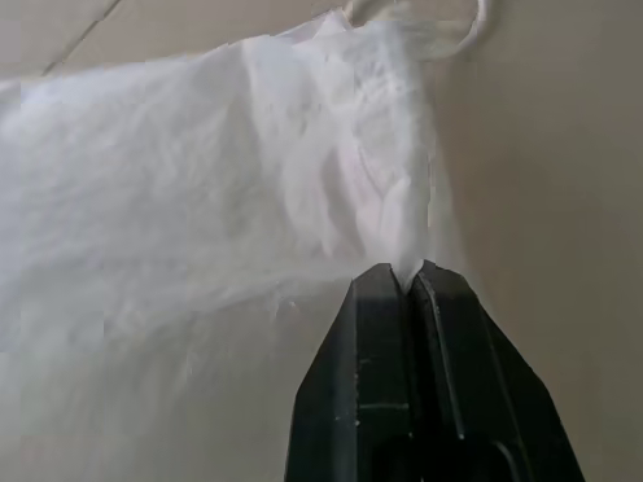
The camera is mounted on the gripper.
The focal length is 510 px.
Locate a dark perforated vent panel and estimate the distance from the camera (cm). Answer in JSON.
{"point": null, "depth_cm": null}
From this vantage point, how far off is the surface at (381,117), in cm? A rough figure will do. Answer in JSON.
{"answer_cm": 13}
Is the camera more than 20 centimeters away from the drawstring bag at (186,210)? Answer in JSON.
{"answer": false}
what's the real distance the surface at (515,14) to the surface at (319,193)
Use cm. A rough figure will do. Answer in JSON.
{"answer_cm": 9}
